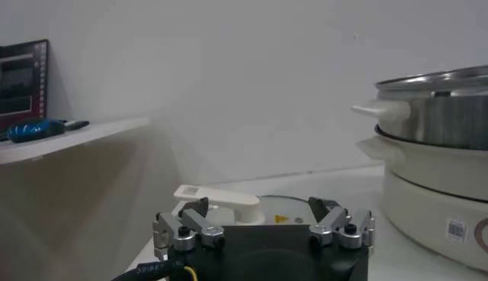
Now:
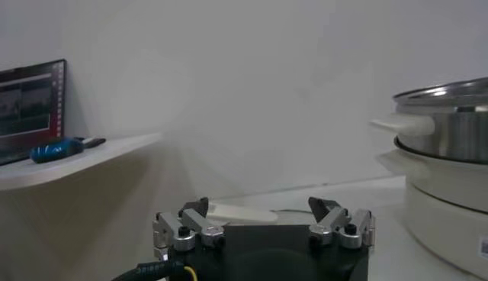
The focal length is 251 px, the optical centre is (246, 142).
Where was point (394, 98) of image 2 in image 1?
[377, 84]
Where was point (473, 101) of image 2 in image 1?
[448, 85]
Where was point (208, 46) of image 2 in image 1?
[196, 30]
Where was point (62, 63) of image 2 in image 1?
[44, 44]
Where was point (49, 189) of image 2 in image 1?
[32, 173]
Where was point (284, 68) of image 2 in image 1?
[272, 54]
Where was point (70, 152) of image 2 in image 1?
[51, 132]
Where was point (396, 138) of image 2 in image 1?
[377, 125]
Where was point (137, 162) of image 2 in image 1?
[123, 146]
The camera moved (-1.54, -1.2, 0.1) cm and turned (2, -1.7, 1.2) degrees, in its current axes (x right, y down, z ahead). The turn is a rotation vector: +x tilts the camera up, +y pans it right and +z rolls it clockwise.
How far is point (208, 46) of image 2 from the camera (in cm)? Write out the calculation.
In image 1: (196, 30)
Lens distortion: small
Without the rotation = (196, 30) rotated by (-2, 1.7, -1.2) degrees = (202, 42)
Parallax in x = 202 - 208 = -6 px, too small to triangulate
Estimated depth: about 63.3 cm
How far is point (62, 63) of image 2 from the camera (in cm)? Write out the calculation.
In image 1: (44, 44)
Lens distortion: small
Without the rotation = (44, 44) rotated by (-2, 1.7, -1.2) degrees = (57, 60)
Parallax in x = 57 - 62 = -5 px, too small to triangulate
Estimated depth: about 68.0 cm
